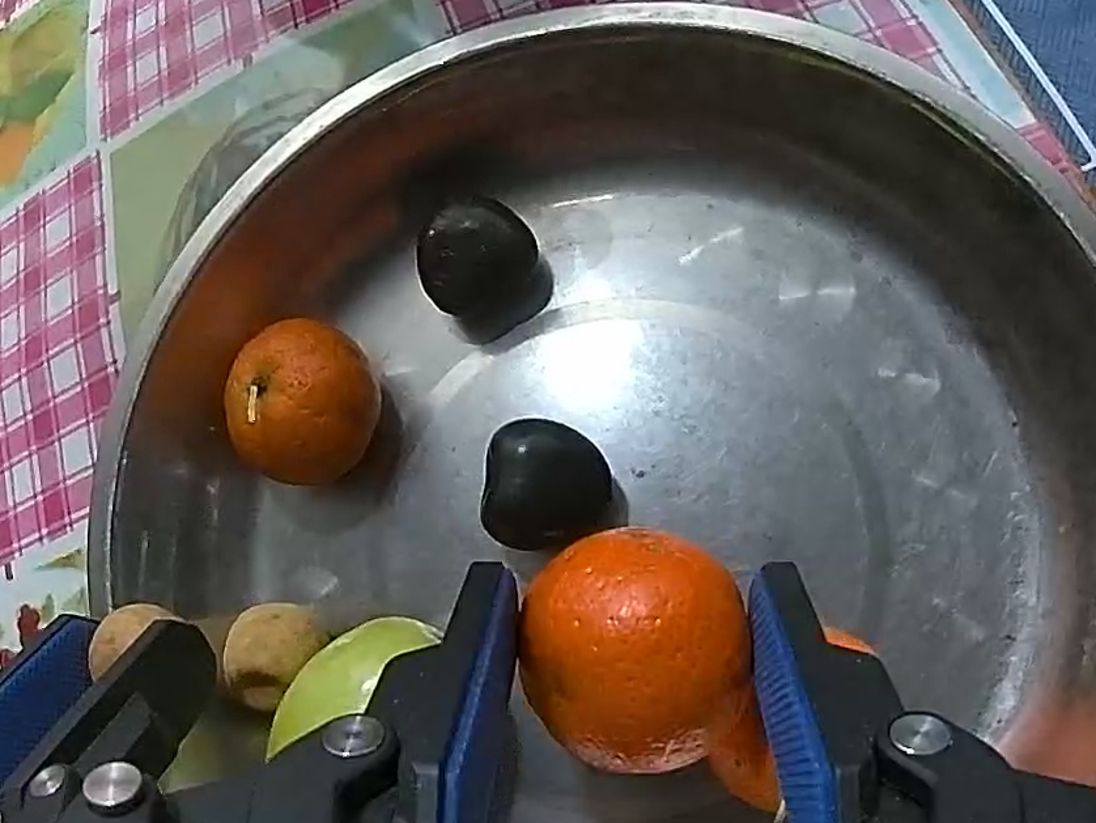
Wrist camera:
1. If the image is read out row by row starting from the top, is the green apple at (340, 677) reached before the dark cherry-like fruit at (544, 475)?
No
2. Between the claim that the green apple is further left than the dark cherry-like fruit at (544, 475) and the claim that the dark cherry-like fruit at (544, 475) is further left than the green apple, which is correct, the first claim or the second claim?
The first claim
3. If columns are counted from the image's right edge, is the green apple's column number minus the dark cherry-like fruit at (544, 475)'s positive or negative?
Positive
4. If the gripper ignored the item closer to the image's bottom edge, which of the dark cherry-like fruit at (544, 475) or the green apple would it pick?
The dark cherry-like fruit
